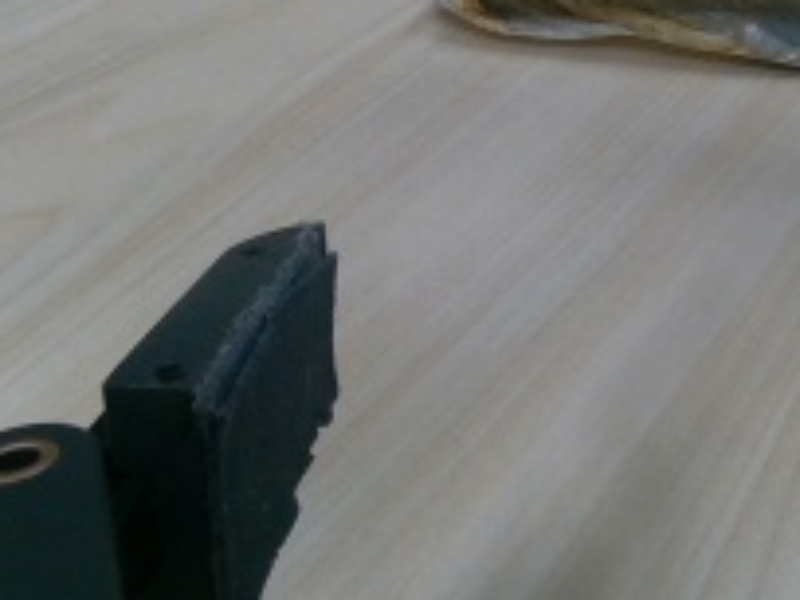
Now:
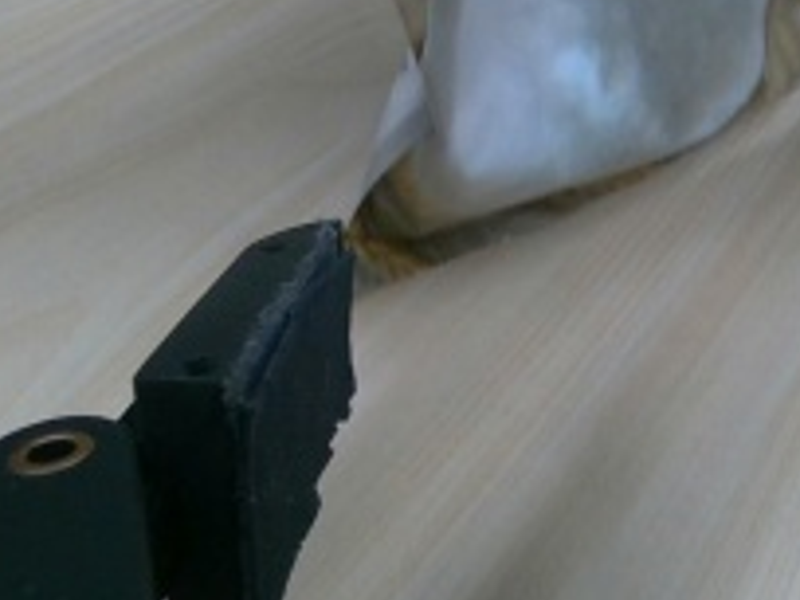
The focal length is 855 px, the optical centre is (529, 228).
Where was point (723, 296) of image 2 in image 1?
[759, 125]
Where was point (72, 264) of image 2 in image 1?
[199, 84]
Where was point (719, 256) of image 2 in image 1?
[756, 95]
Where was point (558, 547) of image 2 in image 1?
[613, 300]
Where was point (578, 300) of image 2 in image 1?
[630, 123]
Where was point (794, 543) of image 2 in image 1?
out of view
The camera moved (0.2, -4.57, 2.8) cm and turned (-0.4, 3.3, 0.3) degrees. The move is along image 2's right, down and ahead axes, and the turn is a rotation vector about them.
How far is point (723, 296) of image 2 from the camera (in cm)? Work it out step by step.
Same point in image 1: (759, 125)
Lens distortion: small
Without the rotation = (759, 125) rotated by (0.4, -3.3, -0.3) degrees = (707, 119)
Disparity in y = 119 − 296 = -177 px
Pixels from centre = 119 − 228 = -109 px
Depth = (focal length × move down − pixels from centre × move ahead) / disparity = (855 × (-4.57) − (-109) × 2.8) / (-177) = (-3907.35 − (-305.2)) / (-177) = -3602.15 / (-177) = 20.4 cm
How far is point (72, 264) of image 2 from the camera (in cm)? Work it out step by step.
Same point in image 1: (199, 84)
Lens distortion: small
Without the rotation = (199, 84) rotated by (0.4, -3.3, -0.3) degrees = (140, 76)
Disparity in y = 76 − 264 = -188 px
Pixels from centre = 76 − 228 = -152 px
Depth = (focal length × move down − pixels from centre × move ahead) / disparity = (855 × (-4.57) − (-152) × 2.8) / (-188) = (-3907.35 − (-425.6)) / (-188) = -3481.75 / (-188) = 18.5 cm
